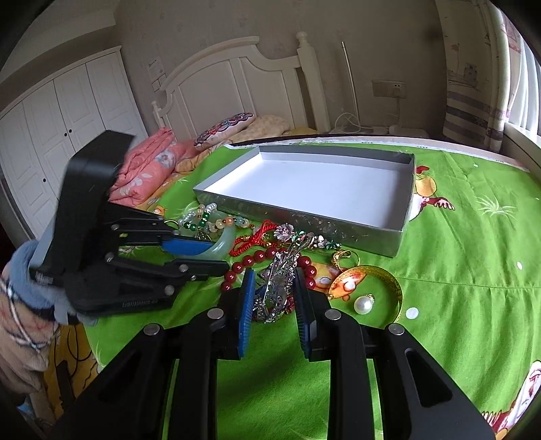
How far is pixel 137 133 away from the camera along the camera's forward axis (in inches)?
71.12

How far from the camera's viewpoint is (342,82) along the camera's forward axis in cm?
83.9

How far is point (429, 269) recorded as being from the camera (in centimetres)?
13.6

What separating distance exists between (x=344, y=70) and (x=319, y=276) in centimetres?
107.0

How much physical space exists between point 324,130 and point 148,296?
3.724ft

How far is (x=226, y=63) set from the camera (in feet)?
3.252

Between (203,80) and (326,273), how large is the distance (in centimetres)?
152.3

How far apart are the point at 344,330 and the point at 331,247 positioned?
12.0cm

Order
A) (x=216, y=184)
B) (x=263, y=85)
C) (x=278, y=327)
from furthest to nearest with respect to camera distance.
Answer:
(x=263, y=85) > (x=216, y=184) > (x=278, y=327)

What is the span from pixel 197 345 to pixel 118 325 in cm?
19.9

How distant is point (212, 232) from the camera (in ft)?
0.717

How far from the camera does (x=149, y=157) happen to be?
0.996 m

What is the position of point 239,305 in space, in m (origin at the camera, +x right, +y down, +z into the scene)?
(-0.014, 0.036, 0.087)

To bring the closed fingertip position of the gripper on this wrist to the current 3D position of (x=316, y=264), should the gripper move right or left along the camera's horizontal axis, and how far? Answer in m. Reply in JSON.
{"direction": "right", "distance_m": 0.038}

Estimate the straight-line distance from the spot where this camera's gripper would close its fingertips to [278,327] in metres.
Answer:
0.043

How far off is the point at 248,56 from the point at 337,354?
1.336 metres

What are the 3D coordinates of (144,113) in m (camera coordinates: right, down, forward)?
(-1.389, -1.193, 1.720)

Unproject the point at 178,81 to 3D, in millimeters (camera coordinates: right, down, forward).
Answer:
(-731, -1109, 1219)

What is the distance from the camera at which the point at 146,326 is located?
6.5cm

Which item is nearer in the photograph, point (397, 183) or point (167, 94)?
point (397, 183)

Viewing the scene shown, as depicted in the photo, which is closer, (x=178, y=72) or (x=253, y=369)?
(x=253, y=369)

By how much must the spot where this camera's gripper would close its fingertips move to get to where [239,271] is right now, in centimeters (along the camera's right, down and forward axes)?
(-3.2, 0.9, 6.3)

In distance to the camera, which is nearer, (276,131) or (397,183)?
(397,183)

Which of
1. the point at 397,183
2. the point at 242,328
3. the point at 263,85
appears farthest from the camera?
the point at 263,85

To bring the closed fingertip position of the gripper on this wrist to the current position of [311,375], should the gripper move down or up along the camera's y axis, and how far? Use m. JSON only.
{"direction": "down", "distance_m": 0.061}

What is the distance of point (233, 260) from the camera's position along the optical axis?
8.26 inches

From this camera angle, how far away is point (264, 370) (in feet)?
0.384
